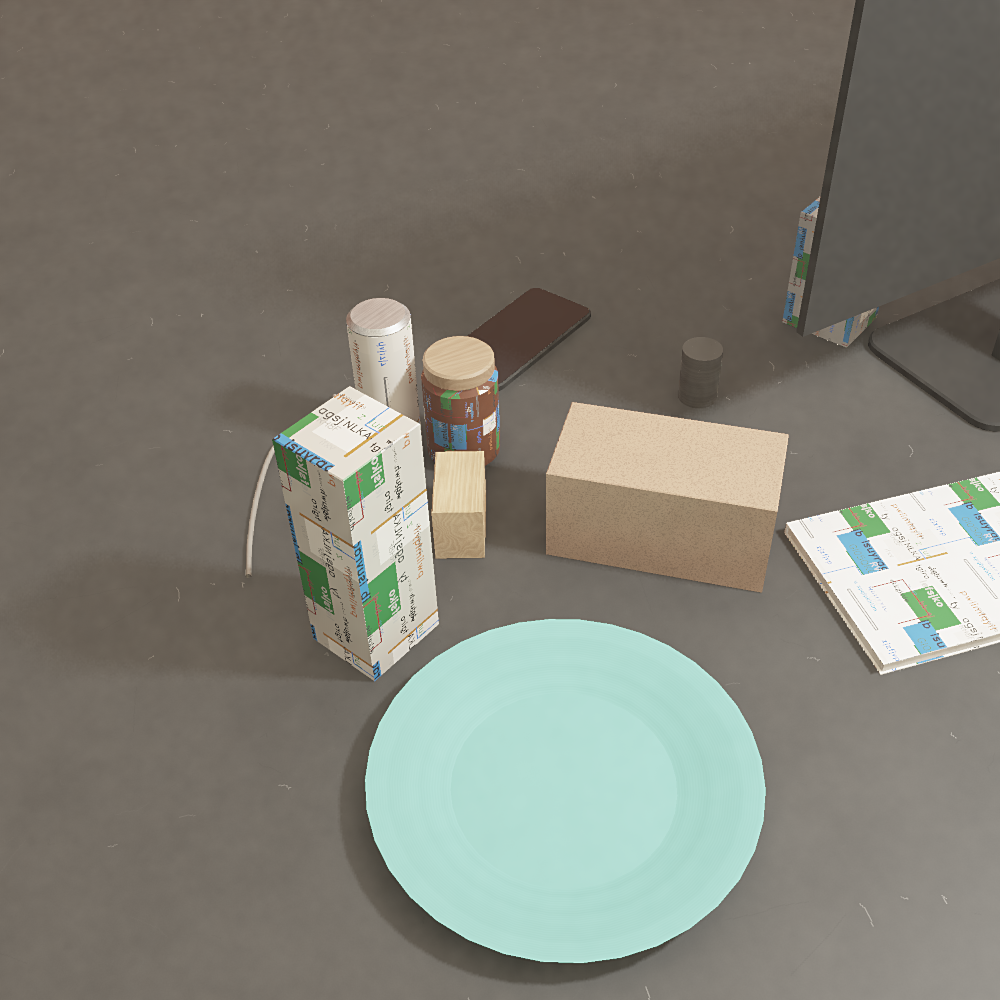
<question>Checking: how far is the jar from my camera right now?</question>
<answer>0.962 meters</answer>
<question>Estimate the box at (360, 528)'s real width, not how big it looks in the image.</question>
<answer>0.095 meters</answer>
<question>Does the jar fit in 0.03 meters of space side to side?</question>
<answer>No</answer>
<question>Whats the length of the jar</question>
<answer>0.096 meters</answer>
